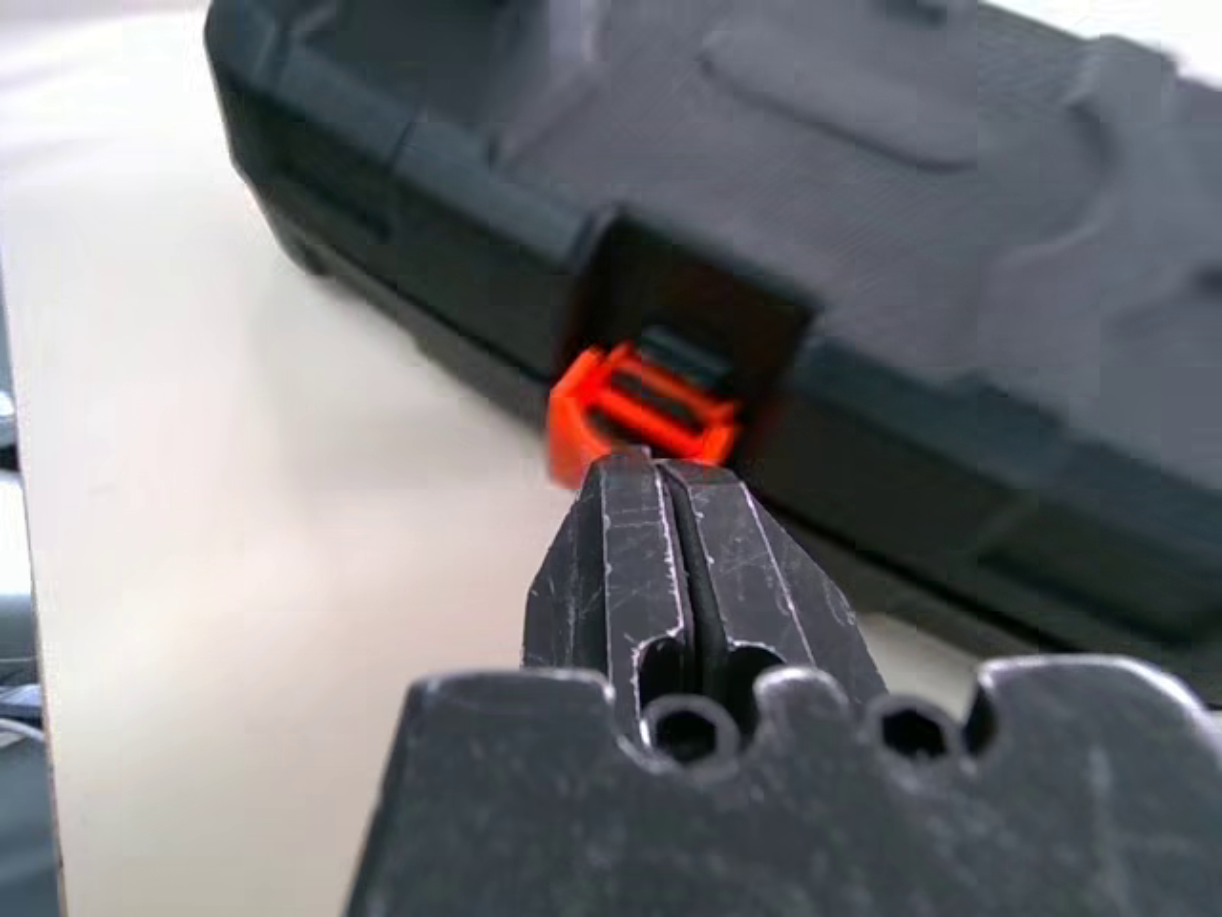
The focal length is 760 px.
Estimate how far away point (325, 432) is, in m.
0.165
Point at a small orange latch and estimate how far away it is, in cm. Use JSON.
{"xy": [613, 402], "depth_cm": 12.8}
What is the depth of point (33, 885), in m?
0.121
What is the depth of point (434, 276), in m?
0.143
